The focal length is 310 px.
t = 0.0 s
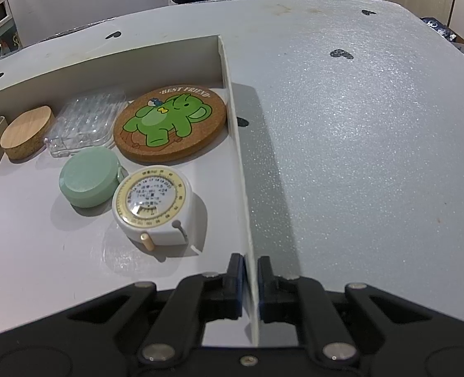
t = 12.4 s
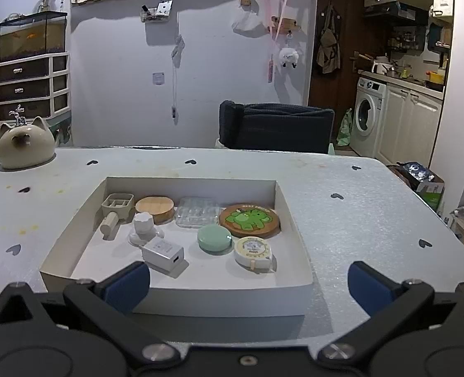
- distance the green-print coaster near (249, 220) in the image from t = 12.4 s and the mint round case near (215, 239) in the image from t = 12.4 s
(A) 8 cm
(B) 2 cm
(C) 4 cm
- A
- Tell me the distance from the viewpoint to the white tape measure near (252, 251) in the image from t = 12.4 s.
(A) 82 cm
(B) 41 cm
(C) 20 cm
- B
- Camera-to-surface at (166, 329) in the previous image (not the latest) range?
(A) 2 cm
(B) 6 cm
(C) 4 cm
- B
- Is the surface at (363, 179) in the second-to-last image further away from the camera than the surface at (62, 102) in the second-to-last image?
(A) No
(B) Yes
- A
